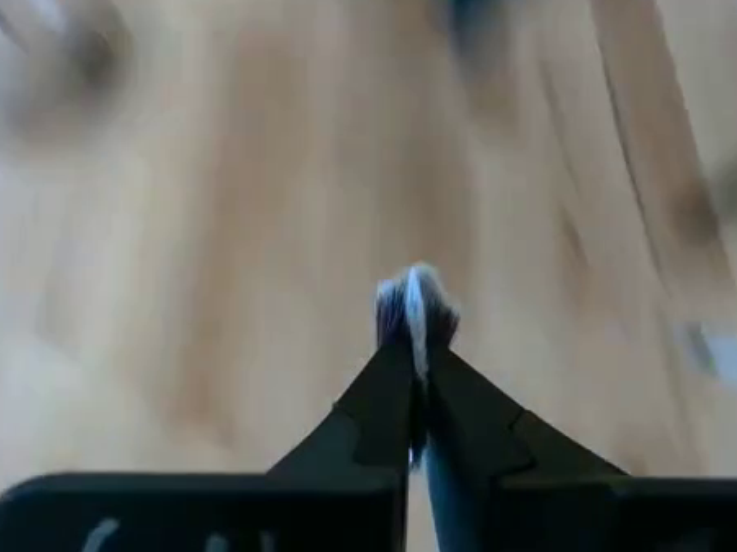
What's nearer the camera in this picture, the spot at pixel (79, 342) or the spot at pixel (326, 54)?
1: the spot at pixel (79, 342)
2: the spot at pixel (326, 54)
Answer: 1
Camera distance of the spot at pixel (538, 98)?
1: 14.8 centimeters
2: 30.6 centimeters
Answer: 2
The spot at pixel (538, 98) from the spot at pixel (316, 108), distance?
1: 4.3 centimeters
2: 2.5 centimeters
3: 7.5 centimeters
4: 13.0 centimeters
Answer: 4
